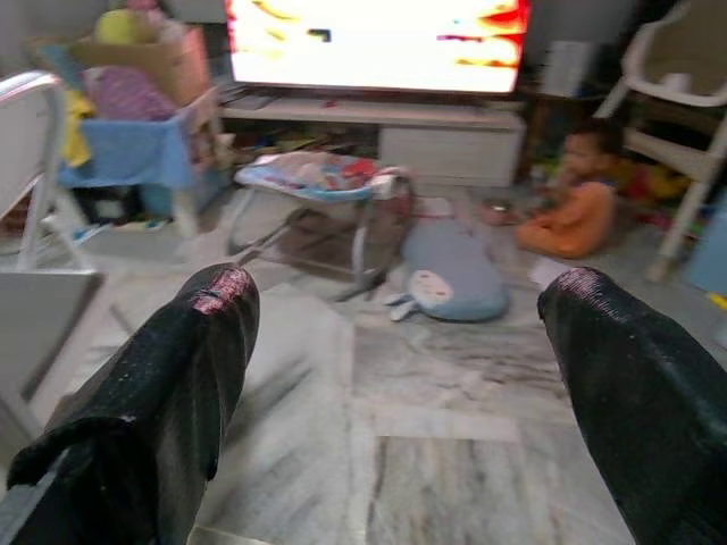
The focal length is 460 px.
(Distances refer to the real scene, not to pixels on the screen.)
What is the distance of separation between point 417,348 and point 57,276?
801 mm

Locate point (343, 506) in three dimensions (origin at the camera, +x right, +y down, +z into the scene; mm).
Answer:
(-38, 453, 871)

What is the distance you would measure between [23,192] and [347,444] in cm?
72.6

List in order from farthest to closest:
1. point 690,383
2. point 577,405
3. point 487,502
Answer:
1. point 487,502
2. point 577,405
3. point 690,383

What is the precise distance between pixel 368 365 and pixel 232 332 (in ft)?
3.562

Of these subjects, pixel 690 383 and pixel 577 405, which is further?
pixel 577 405

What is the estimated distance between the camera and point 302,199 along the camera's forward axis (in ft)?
3.730

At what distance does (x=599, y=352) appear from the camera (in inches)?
3.10

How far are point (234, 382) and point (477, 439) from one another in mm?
1002

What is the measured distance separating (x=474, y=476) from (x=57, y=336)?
30.77 inches

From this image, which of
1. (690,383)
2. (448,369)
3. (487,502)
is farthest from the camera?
(448,369)

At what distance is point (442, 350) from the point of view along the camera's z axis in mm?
1188

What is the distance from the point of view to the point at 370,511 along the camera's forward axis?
2.837ft

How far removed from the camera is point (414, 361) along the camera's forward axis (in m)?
1.157

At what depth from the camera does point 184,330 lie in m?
0.069

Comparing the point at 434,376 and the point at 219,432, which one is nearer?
the point at 219,432

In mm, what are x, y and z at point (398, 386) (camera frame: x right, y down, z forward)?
(82, 281, 1091)

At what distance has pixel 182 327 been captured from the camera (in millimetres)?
69

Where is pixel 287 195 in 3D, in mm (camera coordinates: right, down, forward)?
(-188, -179, 1147)

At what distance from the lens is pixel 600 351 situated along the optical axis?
0.078 meters

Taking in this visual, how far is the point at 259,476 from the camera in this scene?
35.87 inches

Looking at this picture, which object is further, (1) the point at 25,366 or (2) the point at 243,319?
(1) the point at 25,366

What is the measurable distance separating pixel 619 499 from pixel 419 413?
1.003m
